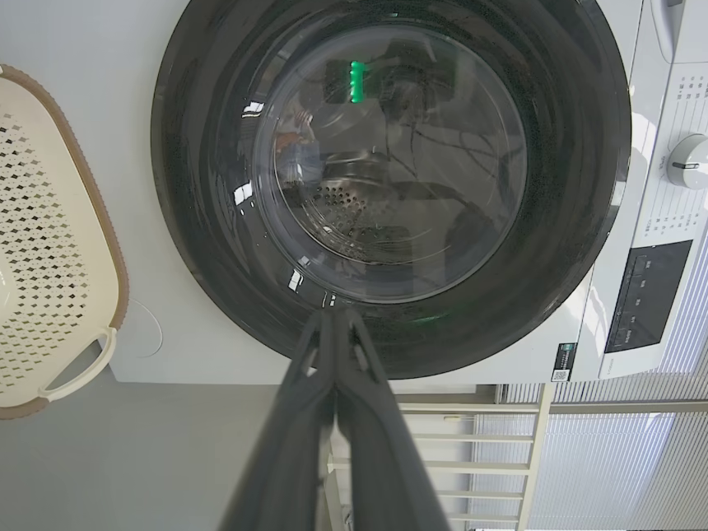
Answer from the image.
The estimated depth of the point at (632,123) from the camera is 37.4 cm.
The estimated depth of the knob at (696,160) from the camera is 37.3 cm.
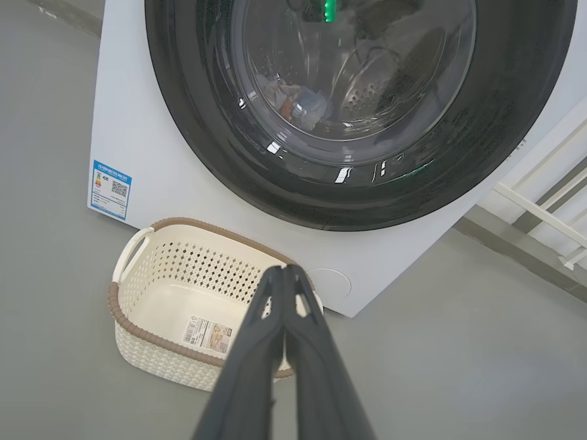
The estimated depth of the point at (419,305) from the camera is 88.9 cm.
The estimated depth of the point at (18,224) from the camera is 53.1 cm.
